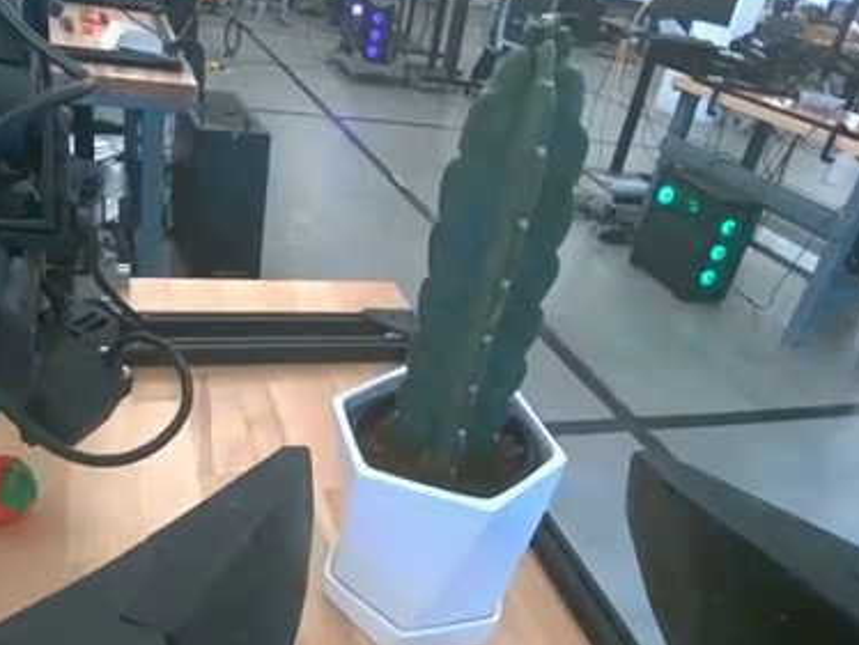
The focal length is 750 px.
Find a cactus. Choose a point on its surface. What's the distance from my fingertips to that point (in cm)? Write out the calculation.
Where the fingertips would meet: pixel (464, 503), depth ≈ 10.9 cm
Cactus: pixel (511, 180), depth ≈ 35.2 cm
Forward = object depth − fingertip depth = 35.2 − 10.9 = 24.3 cm
Right of the fingertips ≈ 4.6 cm
Down from the fingertips ≈ -11.1 cm
Total distance = √(forward² + right² + down²) = √(24.3² + 4.6² + (-11.1)²) = 27.1 cm
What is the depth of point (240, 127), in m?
2.563
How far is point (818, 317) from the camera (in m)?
3.285
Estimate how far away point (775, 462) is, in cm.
237.2
